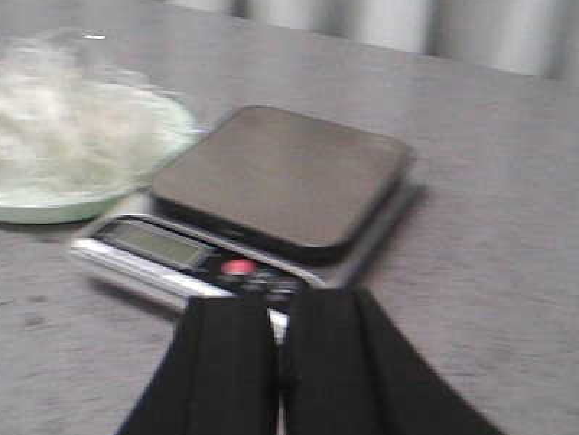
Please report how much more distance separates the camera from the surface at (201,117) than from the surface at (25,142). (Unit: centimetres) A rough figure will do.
14 centimetres
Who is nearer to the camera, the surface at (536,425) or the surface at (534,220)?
the surface at (536,425)
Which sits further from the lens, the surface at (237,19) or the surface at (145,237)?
the surface at (237,19)
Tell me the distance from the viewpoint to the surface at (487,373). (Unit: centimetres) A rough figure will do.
36 centimetres
